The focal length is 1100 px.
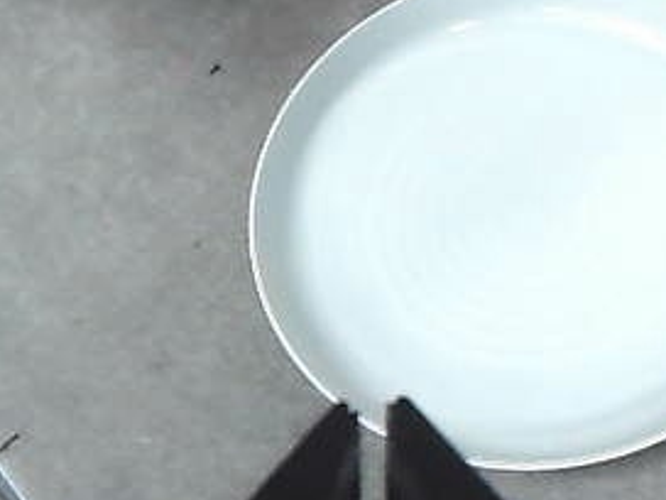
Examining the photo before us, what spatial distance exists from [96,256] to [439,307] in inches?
5.15

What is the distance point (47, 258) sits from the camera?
16.31 inches

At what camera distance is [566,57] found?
15.46 inches

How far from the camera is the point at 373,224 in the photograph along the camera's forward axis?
383mm

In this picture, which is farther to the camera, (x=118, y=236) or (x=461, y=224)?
(x=118, y=236)

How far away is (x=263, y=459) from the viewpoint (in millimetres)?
362

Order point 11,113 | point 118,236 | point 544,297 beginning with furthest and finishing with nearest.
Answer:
point 11,113 > point 118,236 > point 544,297

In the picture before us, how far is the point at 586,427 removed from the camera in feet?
1.10

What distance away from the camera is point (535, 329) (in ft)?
1.16

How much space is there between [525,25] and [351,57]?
0.07m

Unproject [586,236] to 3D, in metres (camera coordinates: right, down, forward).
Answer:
(0.084, -0.004, 0.363)

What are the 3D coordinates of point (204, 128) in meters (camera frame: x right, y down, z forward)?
(-0.049, -0.047, 0.423)

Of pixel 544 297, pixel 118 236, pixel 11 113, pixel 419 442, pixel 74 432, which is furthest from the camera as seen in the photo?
pixel 11 113

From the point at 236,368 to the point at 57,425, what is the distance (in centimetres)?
6.4

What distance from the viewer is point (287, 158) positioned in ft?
1.29

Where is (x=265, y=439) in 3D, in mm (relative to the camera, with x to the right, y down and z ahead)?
(-22, 61, 364)

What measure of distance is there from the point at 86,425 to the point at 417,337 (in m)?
0.12

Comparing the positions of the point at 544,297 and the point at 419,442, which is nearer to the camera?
the point at 419,442

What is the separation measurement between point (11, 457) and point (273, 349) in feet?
0.31

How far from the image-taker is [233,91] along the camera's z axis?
1.401ft

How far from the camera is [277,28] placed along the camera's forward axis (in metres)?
0.43

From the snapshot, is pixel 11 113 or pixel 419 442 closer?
pixel 419 442

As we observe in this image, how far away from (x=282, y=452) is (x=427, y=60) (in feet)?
0.50
